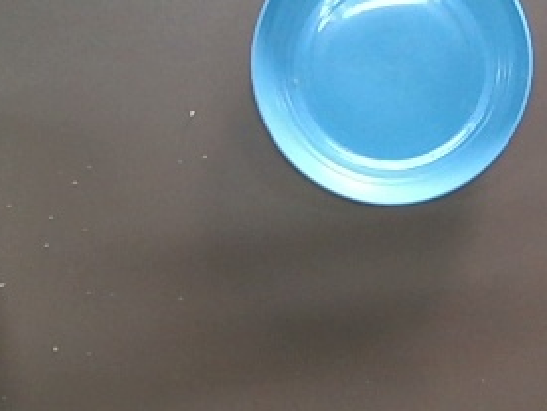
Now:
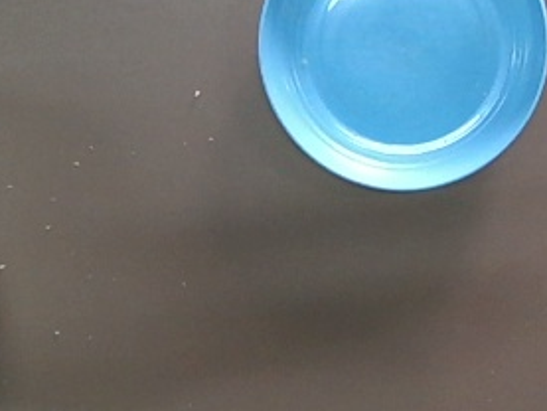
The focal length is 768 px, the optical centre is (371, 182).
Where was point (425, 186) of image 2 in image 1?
[414, 200]
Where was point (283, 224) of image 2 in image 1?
[277, 239]
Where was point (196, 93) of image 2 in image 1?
[191, 113]
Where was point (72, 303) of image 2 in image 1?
[70, 319]
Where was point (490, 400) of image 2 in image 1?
[482, 408]
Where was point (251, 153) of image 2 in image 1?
[245, 170]
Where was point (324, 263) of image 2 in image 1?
[317, 277]
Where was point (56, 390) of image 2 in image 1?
[55, 405]
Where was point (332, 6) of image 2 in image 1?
[322, 27]
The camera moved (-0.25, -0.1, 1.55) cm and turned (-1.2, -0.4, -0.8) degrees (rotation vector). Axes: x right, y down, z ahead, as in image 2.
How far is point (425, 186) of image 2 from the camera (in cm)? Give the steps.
Same point in image 1: (414, 200)
Lens distortion: small
Without the rotation = (414, 200) rotated by (1.2, 0.4, 0.8) degrees = (419, 185)
Parallax in x = 419 - 425 = -6 px, too small to triangulate
Estimated depth ~ 53.7 cm
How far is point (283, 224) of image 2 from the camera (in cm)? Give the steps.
Same point in image 1: (277, 239)
Lens distortion: small
Without the rotation = (277, 239) rotated by (1.2, 0.4, 0.8) degrees = (282, 222)
Parallax in y = 222 - 224 = -2 px, too small to triangulate
Estimated depth ~ 56.7 cm
